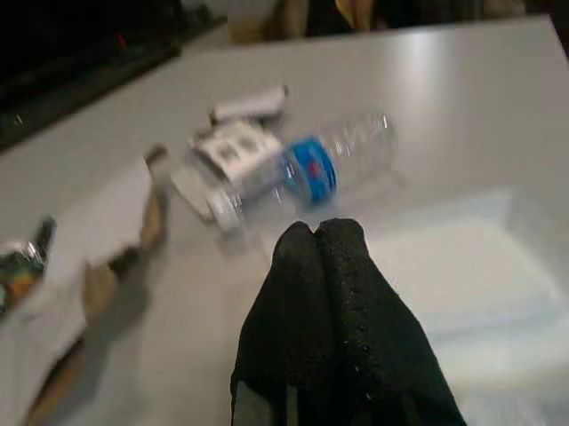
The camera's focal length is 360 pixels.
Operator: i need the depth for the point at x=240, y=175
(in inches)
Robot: 11.2 in.
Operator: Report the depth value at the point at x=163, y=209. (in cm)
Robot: 32.3 cm.
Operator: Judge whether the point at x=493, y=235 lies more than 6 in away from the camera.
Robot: Yep.
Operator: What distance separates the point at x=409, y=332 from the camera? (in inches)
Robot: 2.4 in.
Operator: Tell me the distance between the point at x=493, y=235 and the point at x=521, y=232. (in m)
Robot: 0.017 m.
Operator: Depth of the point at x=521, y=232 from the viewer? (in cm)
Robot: 22.4 cm.
